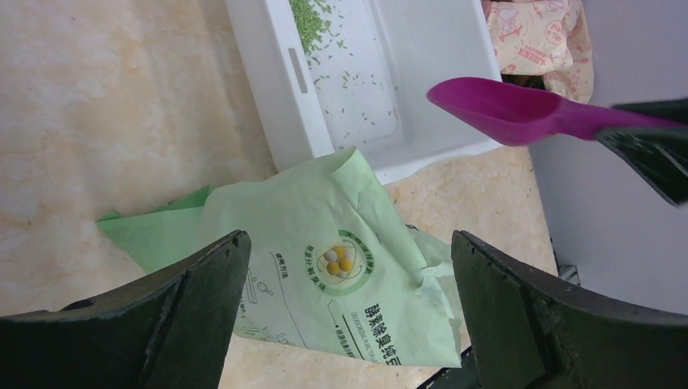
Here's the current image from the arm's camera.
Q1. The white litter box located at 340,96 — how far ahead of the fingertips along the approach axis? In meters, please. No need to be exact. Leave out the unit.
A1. 0.34

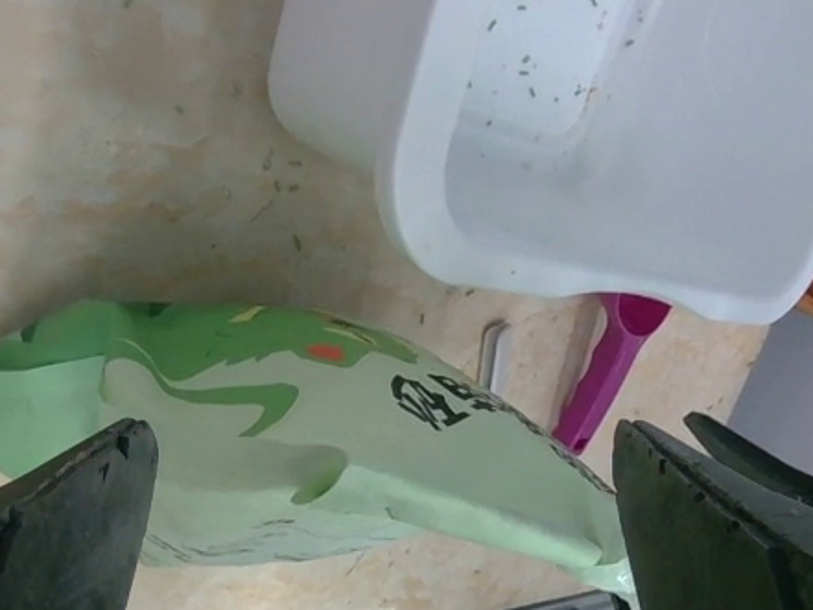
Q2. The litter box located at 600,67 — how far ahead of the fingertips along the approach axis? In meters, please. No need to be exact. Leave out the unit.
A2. 0.35

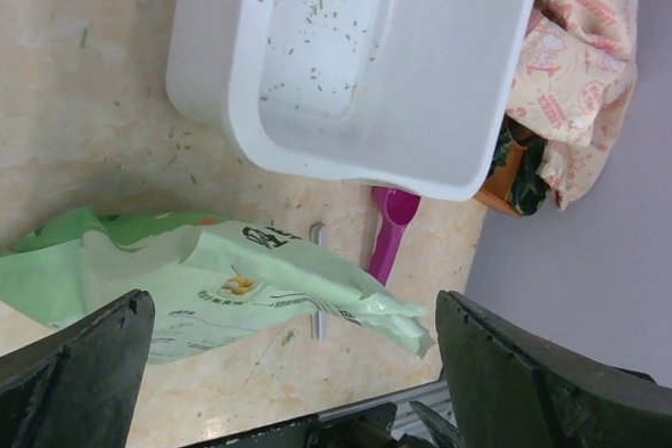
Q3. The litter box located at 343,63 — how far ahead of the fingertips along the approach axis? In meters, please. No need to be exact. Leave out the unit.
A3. 0.39

